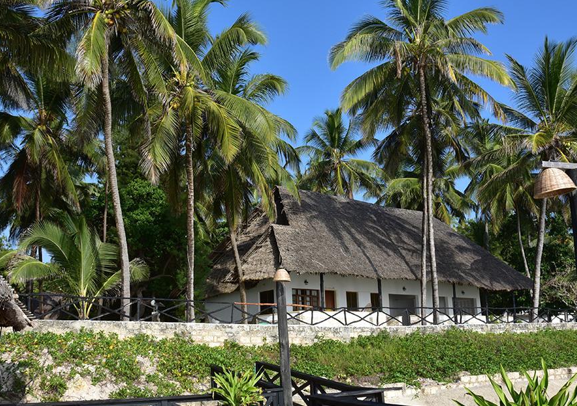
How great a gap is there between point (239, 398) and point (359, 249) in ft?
58.8

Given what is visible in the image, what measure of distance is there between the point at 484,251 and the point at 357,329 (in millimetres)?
14017

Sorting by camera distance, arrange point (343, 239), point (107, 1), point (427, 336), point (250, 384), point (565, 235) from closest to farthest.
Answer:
point (250, 384) → point (107, 1) → point (427, 336) → point (343, 239) → point (565, 235)

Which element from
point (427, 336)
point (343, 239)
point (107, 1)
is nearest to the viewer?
point (107, 1)

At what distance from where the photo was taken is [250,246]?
2570 cm

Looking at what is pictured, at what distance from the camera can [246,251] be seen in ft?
83.7

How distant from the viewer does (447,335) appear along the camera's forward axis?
2227 cm

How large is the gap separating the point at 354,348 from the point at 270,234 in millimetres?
6502

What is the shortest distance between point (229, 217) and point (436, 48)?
32.2 ft

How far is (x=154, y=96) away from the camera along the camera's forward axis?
21532mm

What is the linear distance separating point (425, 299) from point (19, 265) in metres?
16.4

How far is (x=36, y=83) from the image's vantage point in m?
24.6

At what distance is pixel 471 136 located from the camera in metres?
34.6

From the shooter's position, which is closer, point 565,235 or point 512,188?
point 512,188

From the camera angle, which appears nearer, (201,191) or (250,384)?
(250,384)

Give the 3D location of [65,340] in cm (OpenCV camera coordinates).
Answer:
(-563, 347, 1565)

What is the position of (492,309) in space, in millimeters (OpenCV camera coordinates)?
(9318, 4863, 29153)

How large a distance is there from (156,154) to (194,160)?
4.29 metres

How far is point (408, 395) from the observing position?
57.2 ft

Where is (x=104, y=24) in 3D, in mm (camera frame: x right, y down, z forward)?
(-5180, -5015, 17643)

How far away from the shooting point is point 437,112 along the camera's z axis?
1090 inches

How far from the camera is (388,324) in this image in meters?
25.1

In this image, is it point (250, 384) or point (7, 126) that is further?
point (7, 126)
